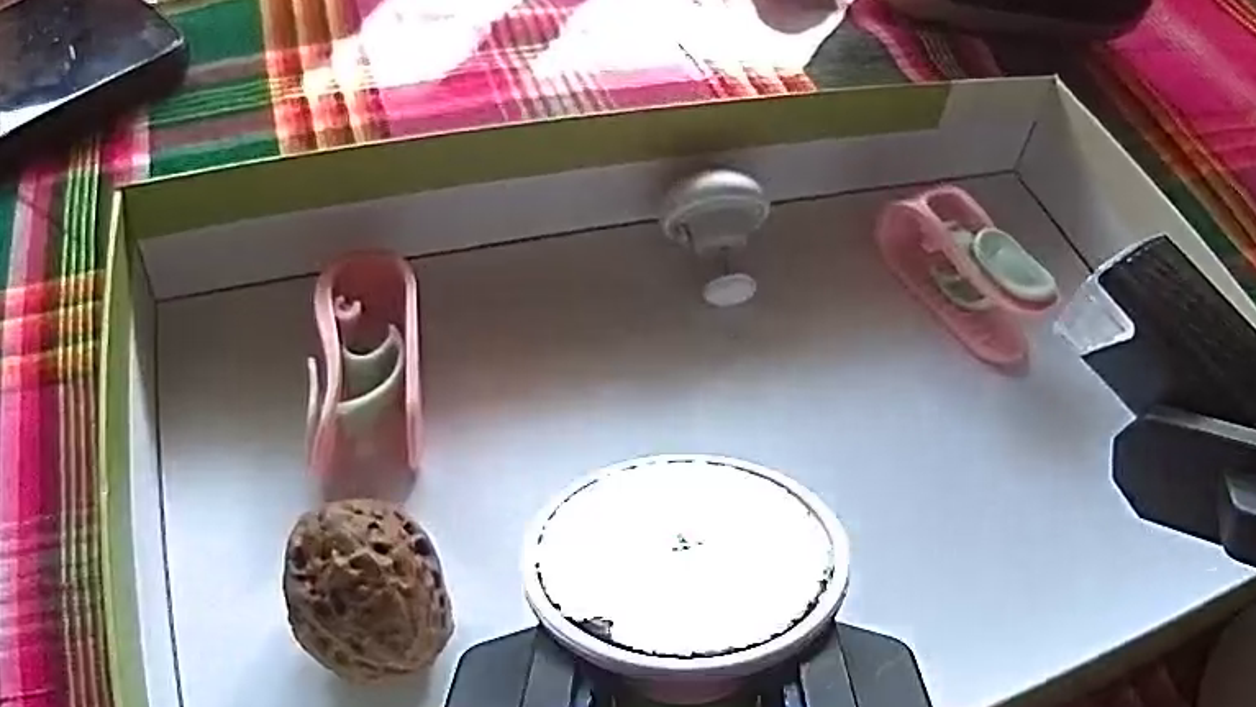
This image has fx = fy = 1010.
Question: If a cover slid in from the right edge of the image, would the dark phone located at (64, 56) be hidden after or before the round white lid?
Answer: after

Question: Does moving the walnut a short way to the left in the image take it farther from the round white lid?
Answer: yes

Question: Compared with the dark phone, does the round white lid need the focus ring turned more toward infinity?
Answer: no

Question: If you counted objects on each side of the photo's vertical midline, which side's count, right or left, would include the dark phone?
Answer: left

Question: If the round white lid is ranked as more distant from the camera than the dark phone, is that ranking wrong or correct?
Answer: wrong

